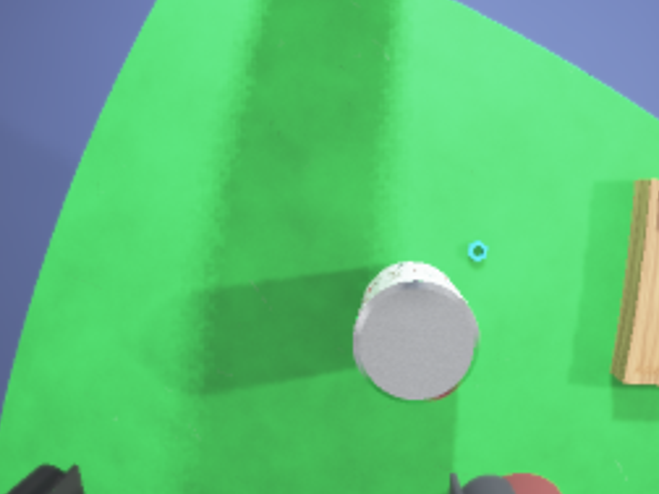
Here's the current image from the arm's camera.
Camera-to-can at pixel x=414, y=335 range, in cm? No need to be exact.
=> 31
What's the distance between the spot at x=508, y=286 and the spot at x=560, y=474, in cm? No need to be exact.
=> 17
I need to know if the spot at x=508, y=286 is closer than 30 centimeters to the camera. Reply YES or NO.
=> NO
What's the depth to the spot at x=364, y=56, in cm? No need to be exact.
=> 41
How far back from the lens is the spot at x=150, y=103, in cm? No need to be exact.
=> 43
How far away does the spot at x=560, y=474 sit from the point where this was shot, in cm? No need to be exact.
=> 42
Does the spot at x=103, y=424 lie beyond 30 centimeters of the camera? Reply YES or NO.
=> YES
